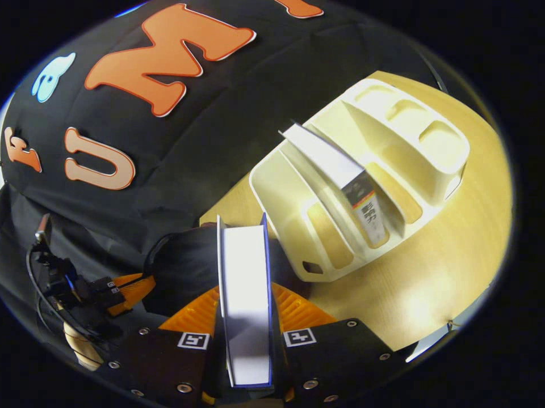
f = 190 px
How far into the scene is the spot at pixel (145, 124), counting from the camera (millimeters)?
346 millimetres
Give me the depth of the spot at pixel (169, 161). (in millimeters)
480 millimetres
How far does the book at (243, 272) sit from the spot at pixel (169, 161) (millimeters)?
513 millimetres
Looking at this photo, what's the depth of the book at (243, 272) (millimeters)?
113 millimetres
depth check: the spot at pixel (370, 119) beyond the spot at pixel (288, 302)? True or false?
true
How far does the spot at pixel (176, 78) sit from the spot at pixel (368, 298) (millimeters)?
711 millimetres
